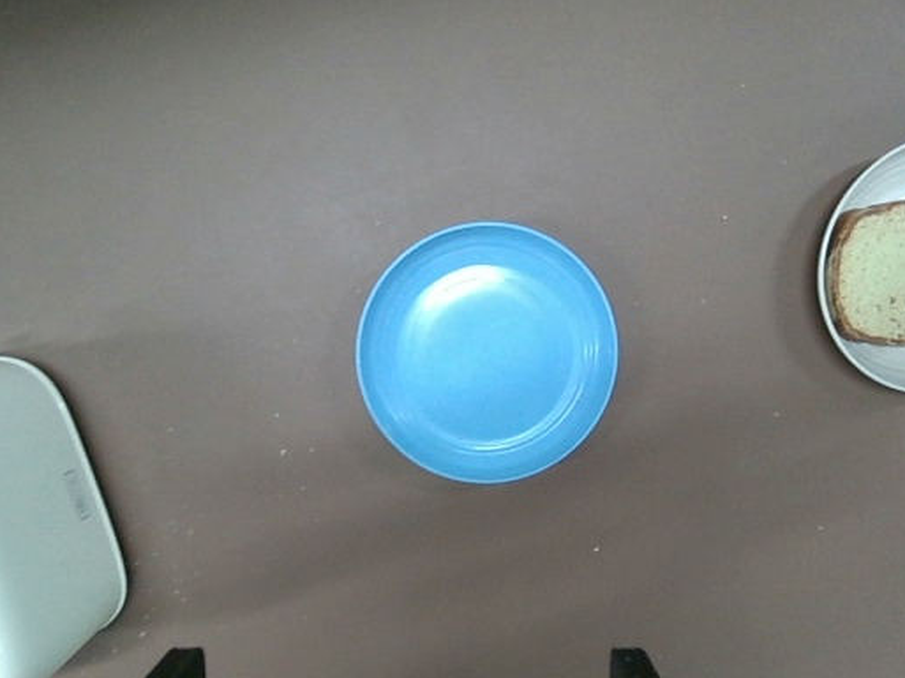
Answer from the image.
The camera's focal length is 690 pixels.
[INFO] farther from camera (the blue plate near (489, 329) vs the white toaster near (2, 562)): the blue plate
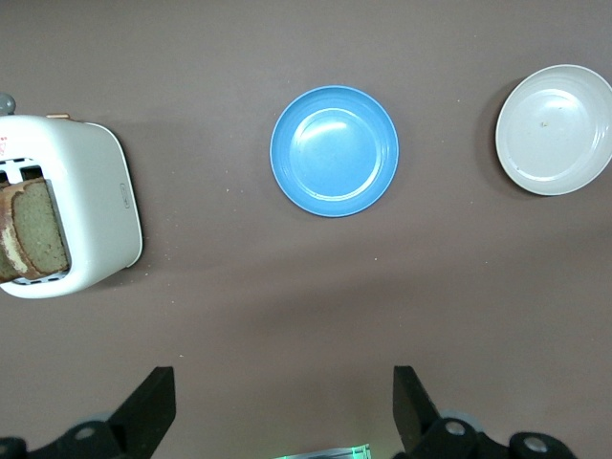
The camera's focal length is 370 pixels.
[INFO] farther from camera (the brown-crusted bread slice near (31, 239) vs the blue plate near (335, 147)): the blue plate
